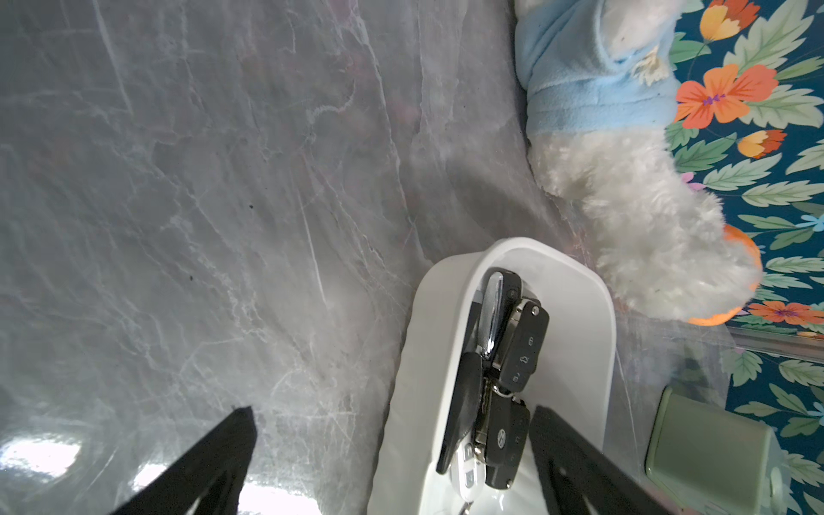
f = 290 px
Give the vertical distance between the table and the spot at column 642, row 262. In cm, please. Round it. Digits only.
10
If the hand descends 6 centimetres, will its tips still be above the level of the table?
yes
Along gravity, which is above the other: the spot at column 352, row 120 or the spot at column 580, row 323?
spot at column 580, row 323
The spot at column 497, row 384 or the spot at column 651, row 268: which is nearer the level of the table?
spot at column 497, row 384
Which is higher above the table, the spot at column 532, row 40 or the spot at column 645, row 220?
spot at column 645, row 220
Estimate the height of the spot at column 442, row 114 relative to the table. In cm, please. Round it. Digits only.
0
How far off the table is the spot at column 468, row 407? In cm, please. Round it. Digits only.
3
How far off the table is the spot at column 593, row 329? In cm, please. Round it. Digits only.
5
